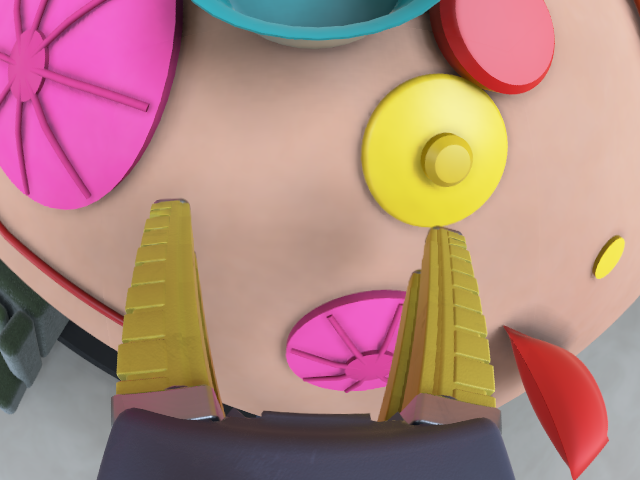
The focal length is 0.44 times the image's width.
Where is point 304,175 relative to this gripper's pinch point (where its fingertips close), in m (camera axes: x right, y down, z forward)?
(-0.004, -0.046, 0.037)

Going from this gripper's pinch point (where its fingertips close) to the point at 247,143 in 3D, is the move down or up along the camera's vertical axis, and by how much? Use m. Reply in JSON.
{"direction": "up", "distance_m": 0.066}

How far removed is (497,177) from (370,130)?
4.15 inches

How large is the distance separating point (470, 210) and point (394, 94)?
0.106 metres

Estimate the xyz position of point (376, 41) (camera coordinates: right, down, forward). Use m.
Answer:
(0.034, -0.119, 0.136)

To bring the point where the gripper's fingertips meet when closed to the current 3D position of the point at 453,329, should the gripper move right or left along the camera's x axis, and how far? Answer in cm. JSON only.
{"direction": "right", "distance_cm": 4.8}

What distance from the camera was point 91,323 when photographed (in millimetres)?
274

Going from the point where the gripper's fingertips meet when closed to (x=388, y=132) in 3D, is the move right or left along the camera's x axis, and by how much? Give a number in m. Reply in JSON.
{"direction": "right", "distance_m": 0.049}

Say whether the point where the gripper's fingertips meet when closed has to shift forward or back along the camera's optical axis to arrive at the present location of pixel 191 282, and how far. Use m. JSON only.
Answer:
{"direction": "back", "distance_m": 0.065}

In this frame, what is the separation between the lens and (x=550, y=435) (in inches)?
6.78

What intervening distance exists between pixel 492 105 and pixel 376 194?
0.105 meters

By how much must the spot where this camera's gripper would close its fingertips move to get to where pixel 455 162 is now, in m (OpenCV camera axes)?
(0.092, -0.052, 0.011)

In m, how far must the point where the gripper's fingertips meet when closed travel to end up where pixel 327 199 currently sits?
0.058

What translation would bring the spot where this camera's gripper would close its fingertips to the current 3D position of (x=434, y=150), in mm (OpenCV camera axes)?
(77, -58, 10)

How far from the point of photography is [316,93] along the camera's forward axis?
15.4 cm

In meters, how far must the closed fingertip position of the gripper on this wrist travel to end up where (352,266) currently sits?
0.089

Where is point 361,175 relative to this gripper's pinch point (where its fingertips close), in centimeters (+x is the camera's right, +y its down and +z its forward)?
(3.4, -4.7, 3.8)

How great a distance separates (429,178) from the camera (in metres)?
0.170

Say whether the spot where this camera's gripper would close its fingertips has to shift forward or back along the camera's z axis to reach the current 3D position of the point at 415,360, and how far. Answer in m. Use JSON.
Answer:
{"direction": "back", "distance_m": 0.071}

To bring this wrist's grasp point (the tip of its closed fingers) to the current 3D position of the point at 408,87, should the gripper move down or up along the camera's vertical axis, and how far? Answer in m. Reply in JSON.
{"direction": "up", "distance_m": 0.095}
